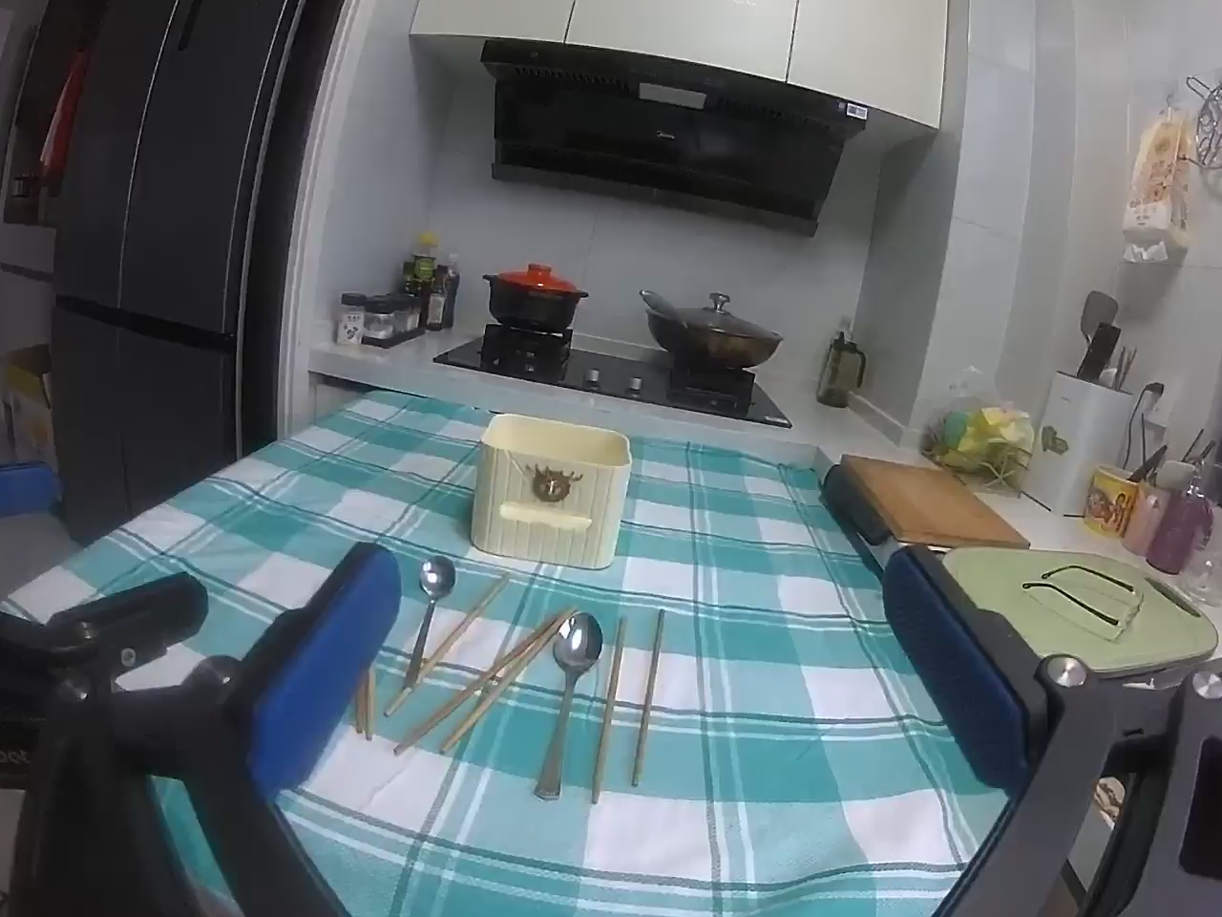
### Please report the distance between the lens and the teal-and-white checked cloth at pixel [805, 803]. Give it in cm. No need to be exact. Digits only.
31

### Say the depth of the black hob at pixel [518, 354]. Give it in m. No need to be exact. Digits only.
1.29

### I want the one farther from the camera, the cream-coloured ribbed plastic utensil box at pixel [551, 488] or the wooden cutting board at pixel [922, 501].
wooden cutting board

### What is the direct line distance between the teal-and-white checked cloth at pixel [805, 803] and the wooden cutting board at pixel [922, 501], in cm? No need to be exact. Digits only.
54

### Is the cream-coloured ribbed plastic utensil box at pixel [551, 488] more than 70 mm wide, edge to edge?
yep

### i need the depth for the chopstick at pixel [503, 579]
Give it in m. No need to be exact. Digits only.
0.54

